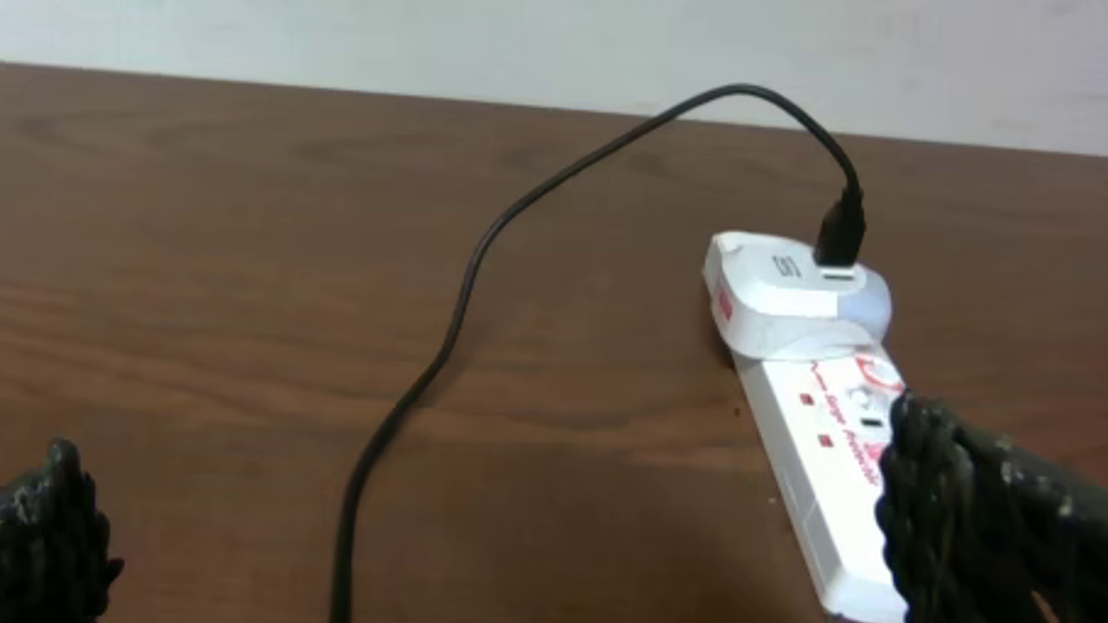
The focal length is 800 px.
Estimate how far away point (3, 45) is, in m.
0.623
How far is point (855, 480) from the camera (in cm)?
28.1
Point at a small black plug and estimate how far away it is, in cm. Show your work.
Location: (840, 243)
Opposite edges: (831, 267), (853, 192)
Apparent span = sqrt((853 - 831)^2 + (267 - 192)^2) = 78 px
True span: about 3.3 cm
Distance from the camera = focal length * true span / apparent span = 800 * 3.3 / 78 = 33.8 cm
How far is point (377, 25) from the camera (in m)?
0.596
